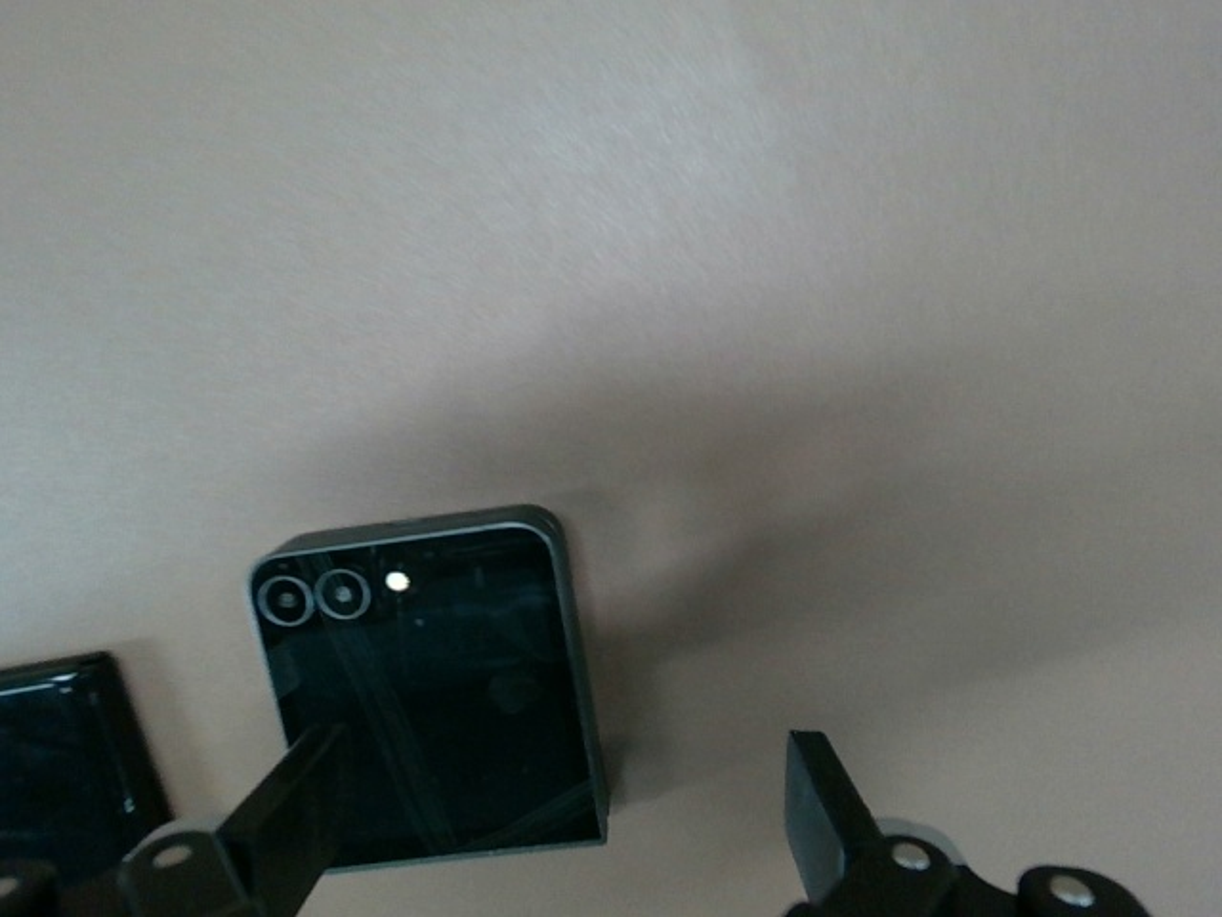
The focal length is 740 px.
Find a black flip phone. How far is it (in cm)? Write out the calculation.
Location: (426, 635)
Edges: (281, 716), (582, 666)
Size in pixels = √((582 - 281)² + (716 - 666)²) = 305 px
Actual size ≈ 7.0 cm
Distance from the camera = focal length · actual size / size in pixels = 740 · 7.0 / 305 = 17.0 cm
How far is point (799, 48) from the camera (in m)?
0.151
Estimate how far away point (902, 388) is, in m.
0.165
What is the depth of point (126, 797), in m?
0.183
